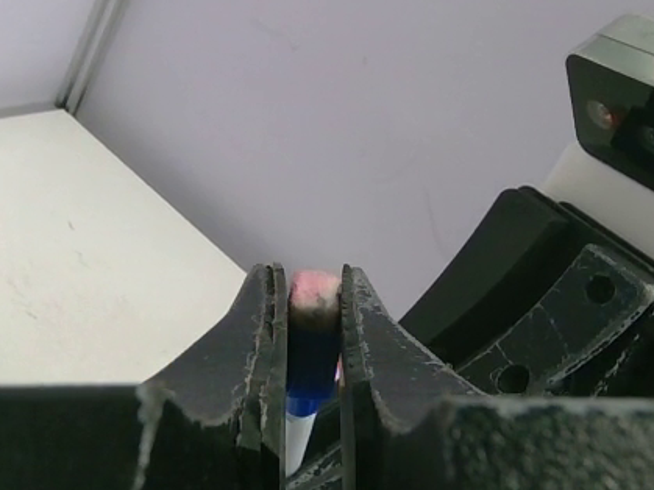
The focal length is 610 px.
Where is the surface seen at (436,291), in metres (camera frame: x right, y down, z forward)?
(0.033, 0.014, 0.188)

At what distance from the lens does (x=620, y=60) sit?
0.520 feet

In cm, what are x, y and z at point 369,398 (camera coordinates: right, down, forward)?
(0.5, 1.8, 7.4)

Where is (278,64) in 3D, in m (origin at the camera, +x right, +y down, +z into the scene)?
(-0.062, -0.231, 0.772)

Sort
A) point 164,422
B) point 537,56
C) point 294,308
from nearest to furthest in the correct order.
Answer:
point 164,422, point 294,308, point 537,56

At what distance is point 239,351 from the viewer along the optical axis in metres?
0.093

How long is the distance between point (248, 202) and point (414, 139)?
0.258 meters

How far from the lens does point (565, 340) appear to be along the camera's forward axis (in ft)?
0.519

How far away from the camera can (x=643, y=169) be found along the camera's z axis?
171 millimetres

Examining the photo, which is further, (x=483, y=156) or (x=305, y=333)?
(x=483, y=156)

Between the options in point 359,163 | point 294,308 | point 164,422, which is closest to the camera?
point 164,422

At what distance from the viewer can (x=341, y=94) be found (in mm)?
747

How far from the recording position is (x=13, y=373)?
21.78 inches

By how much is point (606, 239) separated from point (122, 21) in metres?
0.843

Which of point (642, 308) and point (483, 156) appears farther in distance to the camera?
point (483, 156)

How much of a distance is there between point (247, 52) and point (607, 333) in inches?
28.01

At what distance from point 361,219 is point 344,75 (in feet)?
0.596

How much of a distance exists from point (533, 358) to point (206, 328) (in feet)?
1.966

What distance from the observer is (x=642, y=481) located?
1.24 inches

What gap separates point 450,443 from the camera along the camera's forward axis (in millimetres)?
38

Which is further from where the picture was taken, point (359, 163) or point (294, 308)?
point (359, 163)

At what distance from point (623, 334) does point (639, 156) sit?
50 millimetres

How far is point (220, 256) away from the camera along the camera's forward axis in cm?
83.5
